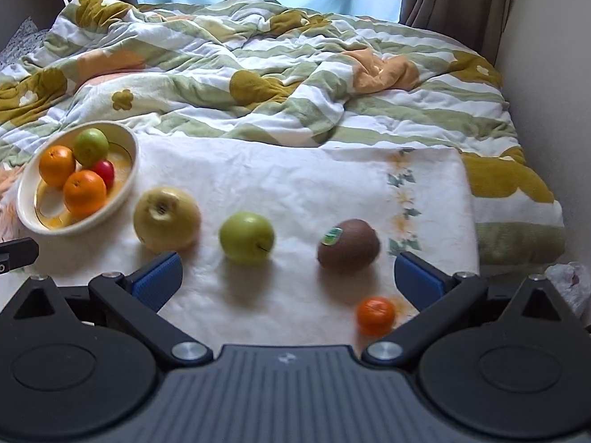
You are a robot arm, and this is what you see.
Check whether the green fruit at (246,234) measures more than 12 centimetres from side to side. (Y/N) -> N
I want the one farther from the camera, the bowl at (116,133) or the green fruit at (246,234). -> The bowl
